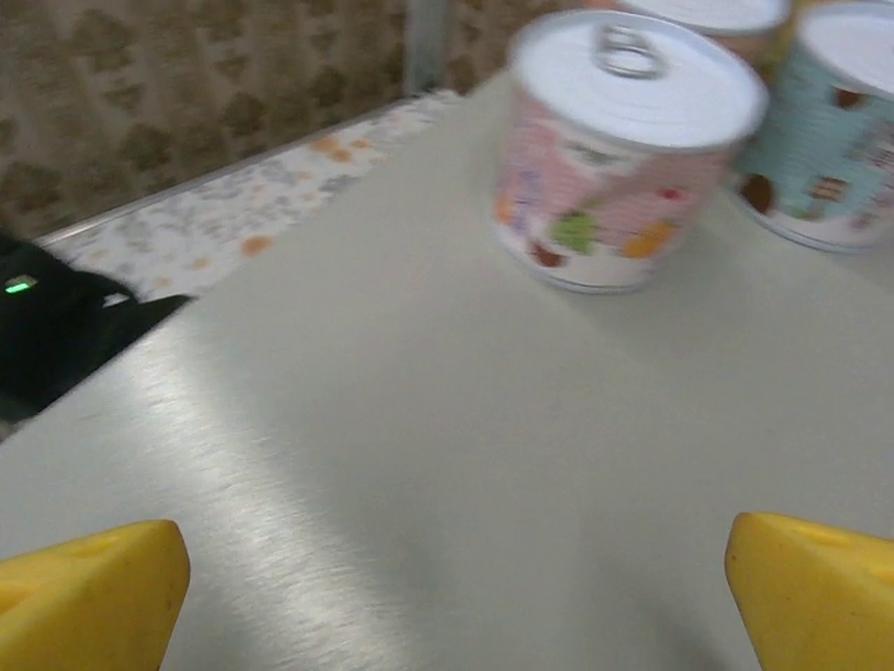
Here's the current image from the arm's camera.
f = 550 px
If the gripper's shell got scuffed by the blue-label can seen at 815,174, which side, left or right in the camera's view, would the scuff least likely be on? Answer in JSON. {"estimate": "left"}
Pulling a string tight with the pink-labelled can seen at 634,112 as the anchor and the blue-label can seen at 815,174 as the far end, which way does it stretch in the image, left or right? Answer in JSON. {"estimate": "right"}
